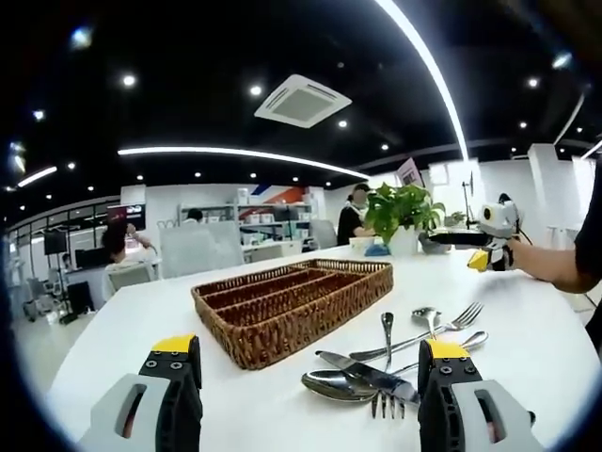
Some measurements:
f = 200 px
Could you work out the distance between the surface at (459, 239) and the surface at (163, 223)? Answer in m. About 5.29 meters
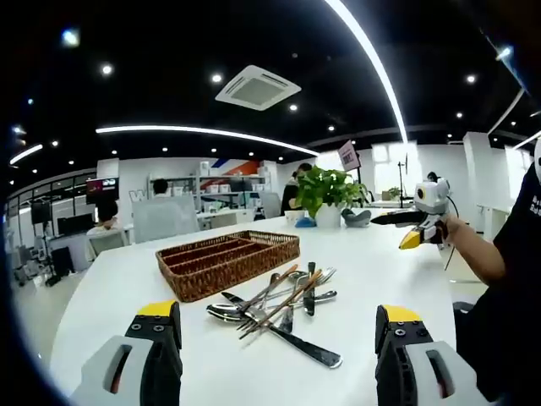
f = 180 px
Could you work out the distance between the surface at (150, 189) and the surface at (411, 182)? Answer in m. About 6.42 meters
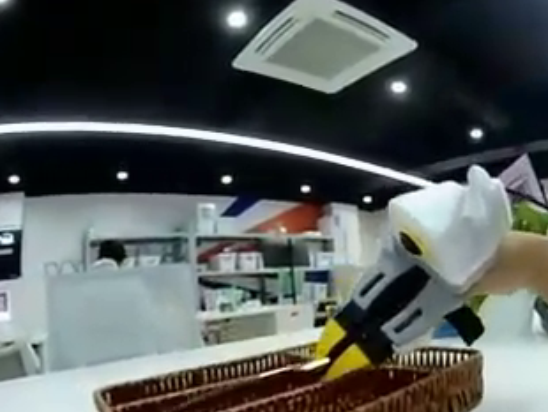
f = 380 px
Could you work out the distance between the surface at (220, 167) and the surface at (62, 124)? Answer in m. About 2.35 meters
